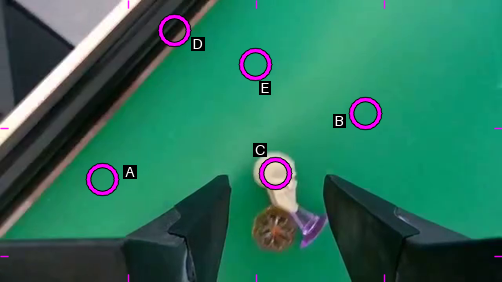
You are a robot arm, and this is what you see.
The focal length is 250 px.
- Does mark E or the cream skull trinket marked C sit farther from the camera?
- The farther one is mark E.
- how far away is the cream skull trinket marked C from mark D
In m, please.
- Best guess: 0.108 m.
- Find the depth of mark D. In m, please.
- It's about 0.156 m away.
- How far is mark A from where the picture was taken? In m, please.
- About 0.142 m from the camera.
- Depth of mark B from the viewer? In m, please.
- 0.152 m, roughly.
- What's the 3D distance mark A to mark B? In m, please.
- Looks like 0.156 m.
